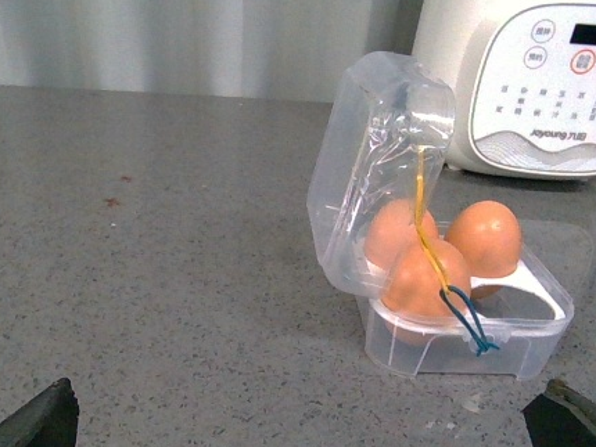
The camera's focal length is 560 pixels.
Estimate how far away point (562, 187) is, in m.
0.511
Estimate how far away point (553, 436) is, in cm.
9.4
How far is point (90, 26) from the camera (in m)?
0.690
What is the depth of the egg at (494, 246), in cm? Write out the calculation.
True size ~ 4.3 cm
Opposite edges: (466, 208), (513, 271)
Size in pixels = sqrt((513 - 466)**2 + (271 - 208)**2) = 79 px
Distance from the camera = focal length * true size / size in pixels = 560 * 4.3 / 79 = 30.5 cm
